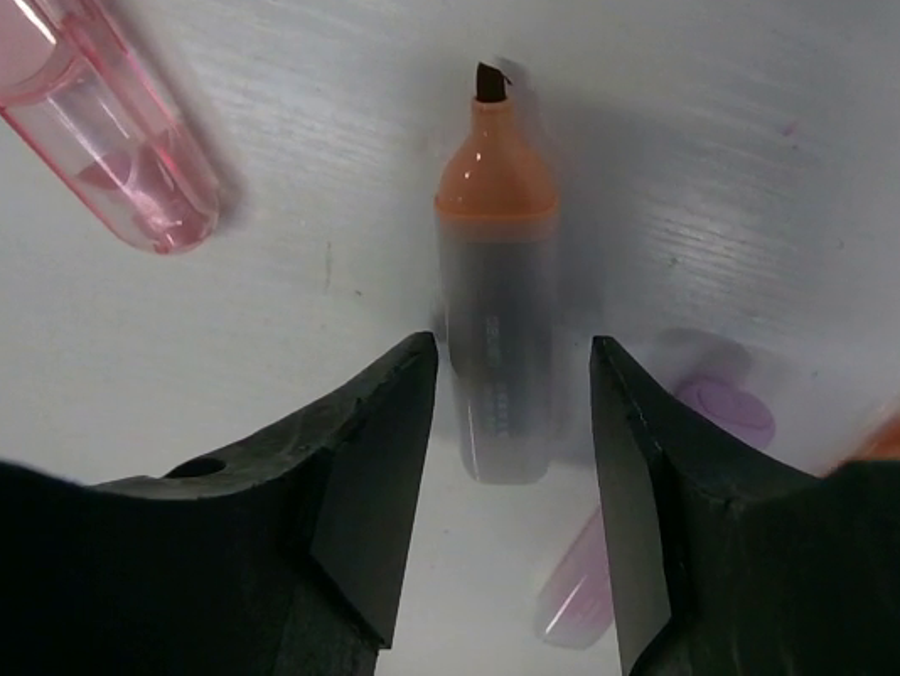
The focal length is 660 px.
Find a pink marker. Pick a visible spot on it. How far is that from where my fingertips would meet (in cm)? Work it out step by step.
Where the fingertips would meet: at (509, 351), depth ≈ 14.9 cm
Pink marker: at (100, 103), depth ≈ 11.5 cm
Forward = object depth - fingertip depth = 11.5 - 14.9 = -3.4 cm
Right of the fingertips ≈ -7.1 cm
Down from the fingertips ≈ -4.8 cm
Straight-line distance = √(forward² + right² + down²) = √((-3.4)² + (-7.1)² + (-4.8)²) = 9.2 cm
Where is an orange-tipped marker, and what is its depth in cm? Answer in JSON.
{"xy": [496, 204], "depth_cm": 12.1}
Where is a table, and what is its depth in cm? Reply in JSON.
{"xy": [791, 36], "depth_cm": 11.4}
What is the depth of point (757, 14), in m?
0.113
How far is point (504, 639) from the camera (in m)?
0.229
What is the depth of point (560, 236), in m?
0.138
